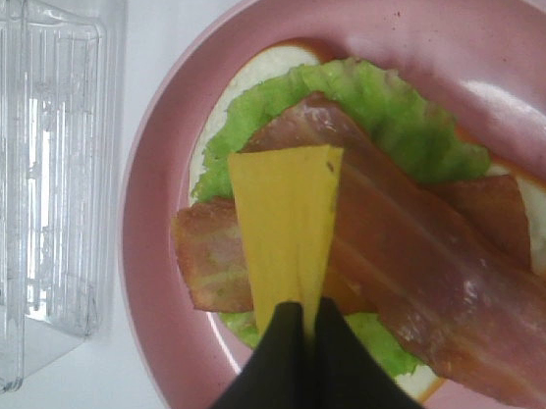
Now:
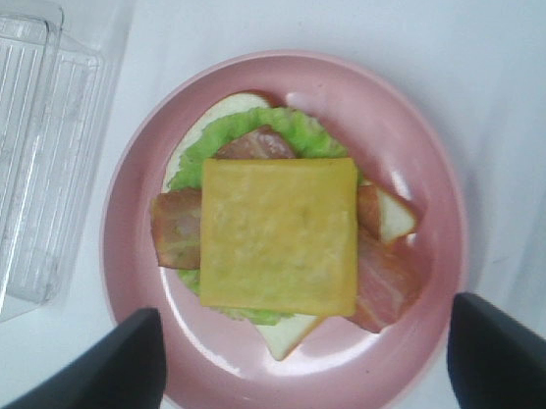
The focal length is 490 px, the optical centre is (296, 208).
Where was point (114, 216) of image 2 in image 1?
[133, 241]
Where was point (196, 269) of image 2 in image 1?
[246, 311]
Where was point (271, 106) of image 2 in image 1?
[321, 61]
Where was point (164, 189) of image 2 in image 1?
[189, 200]
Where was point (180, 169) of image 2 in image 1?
[205, 170]
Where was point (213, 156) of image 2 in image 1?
[245, 148]
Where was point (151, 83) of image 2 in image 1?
[164, 49]
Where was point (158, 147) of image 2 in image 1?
[177, 140]
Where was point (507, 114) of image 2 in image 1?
out of view
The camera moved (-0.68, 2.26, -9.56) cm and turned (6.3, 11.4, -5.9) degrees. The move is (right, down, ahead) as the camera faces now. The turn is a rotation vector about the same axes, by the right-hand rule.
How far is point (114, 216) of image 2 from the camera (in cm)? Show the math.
Match in image 1: (133, 241)
Lens distortion: small
With the camera's turn undone = (133, 241) rotated by (-6.3, -11.4, 5.9) degrees = (7, 277)
Shift in x = 7 - 114 = -107 px
Pixels from centre = 7 - 296 = -289 px
Depth = (focal length * move right - pixels from centre * move ahead) / shift = (490 * (-0.68) - (-289) * (-9.56)) / (-107) = (-333.2 - 2762.84) / (-107) = -3096.04 / (-107) = 28.9 cm
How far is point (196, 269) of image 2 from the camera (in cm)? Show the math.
Match in image 1: (246, 311)
Lens distortion: small
With the camera's turn undone = (246, 311) rotated by (-6.3, -11.4, 5.9) degrees = (127, 363)
Shift in y = 363 - 269 = 94 px
Pixels from centre = 363 - 208 = 155 px
Depth = (focal length * move down - pixels from centre * move ahead) / shift = (490 * 2.26 - 155 * (-9.56)) / 94 = (1107.4 - (-1481.8)) / 94 = 2589.2 / 94 = 27.5 cm
